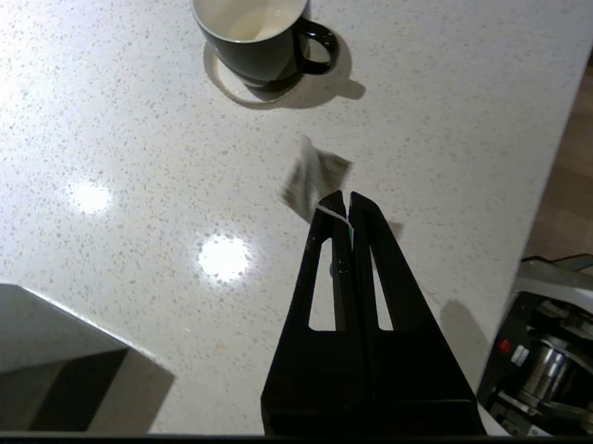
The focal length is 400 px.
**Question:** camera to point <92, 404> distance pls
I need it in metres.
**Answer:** Approx. 0.334 metres.

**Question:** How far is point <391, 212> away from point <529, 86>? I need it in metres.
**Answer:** Approx. 0.174 metres.

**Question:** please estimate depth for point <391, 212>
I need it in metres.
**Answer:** Approx. 0.354 metres.

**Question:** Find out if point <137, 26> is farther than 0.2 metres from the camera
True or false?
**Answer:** True.

